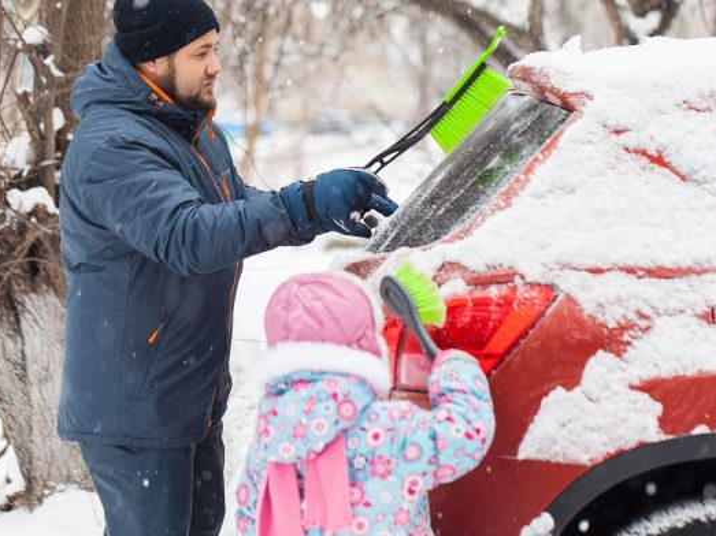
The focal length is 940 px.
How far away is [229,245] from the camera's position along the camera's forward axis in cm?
228

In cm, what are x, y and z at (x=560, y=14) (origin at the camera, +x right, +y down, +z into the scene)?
(233, -292, 1066)

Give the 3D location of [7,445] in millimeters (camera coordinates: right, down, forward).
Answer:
(-1630, 826, 4441)

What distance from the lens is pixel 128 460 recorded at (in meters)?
2.57

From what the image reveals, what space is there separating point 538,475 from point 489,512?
0.15m

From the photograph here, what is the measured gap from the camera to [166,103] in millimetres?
2576

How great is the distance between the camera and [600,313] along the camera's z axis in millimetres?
2147

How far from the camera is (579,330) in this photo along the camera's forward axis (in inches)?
84.5

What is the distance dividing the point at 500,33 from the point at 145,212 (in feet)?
3.87

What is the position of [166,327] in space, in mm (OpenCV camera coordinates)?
(-515, 160, 2544)

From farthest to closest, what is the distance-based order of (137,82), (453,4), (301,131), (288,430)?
(301,131) → (453,4) → (137,82) → (288,430)

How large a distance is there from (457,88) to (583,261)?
3.04 ft

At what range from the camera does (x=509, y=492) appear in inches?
86.5

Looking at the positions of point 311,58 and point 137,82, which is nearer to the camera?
point 137,82

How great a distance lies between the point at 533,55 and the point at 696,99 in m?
0.52

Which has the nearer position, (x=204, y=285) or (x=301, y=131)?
(x=204, y=285)

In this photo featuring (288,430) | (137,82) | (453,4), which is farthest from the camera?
(453,4)

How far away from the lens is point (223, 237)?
7.44 ft

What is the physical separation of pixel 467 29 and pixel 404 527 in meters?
5.48

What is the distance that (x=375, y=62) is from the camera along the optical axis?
17.1 m

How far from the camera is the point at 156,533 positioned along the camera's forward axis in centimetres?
260

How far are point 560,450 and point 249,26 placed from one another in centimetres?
677

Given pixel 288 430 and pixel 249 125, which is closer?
pixel 288 430
